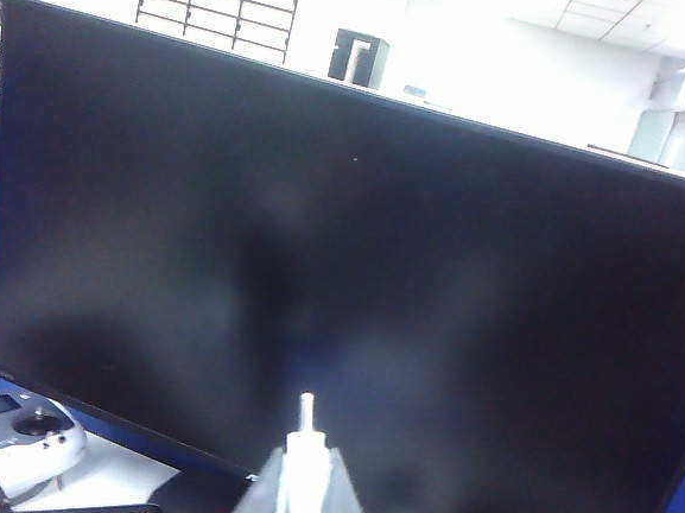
Operator: Does the gap between the lens and the spot at x=292, y=310 exceed 58 centimeters? Format: JSON
Robot: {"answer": false}
Operator: Compute the depth of the spot at x=467, y=139 in camera coordinates. In centimetres, please. Format: JSON
Robot: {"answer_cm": 37.0}
Operator: i need the depth for the spot at x=569, y=0
In centimetres, please. Format: JSON
Robot: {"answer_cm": 430.7}
